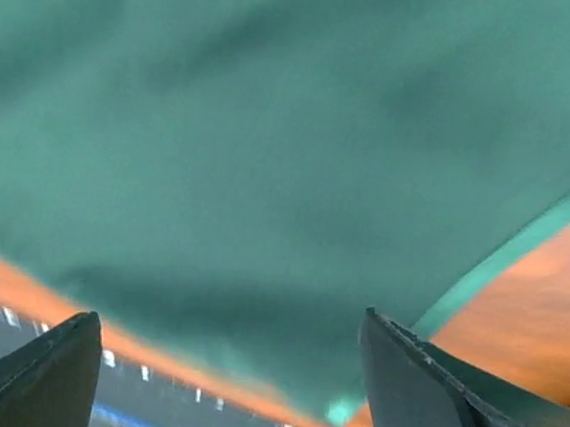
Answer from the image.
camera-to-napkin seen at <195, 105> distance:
0.203 metres
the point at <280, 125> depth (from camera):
0.199 metres
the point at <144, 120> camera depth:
0.212 metres
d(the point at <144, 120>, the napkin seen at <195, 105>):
0.023 metres
